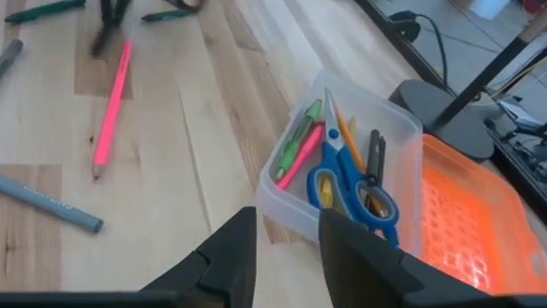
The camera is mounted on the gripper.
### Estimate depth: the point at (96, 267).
0.195 meters

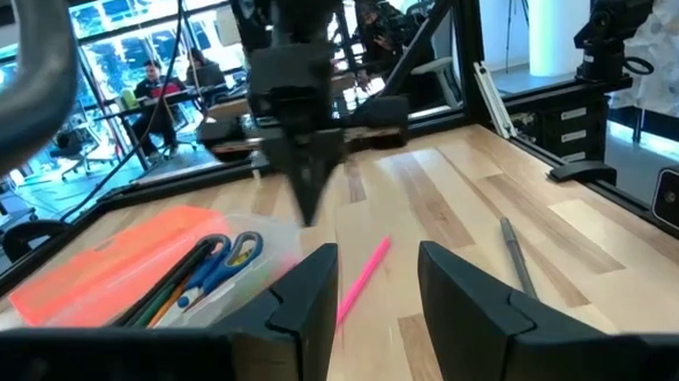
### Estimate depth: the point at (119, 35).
3.985 meters

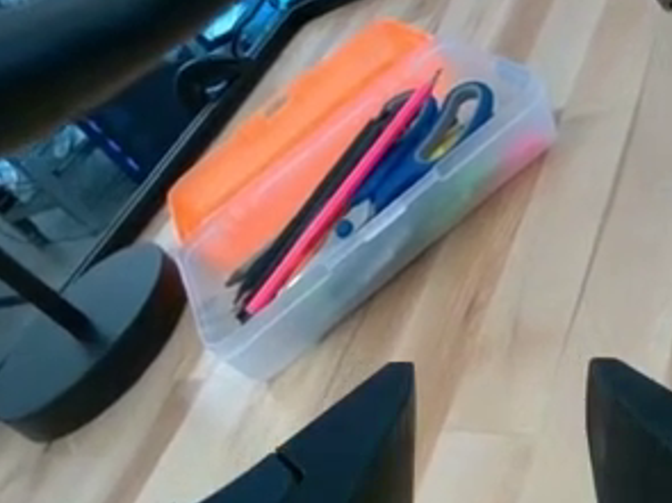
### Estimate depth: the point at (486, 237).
0.360 meters

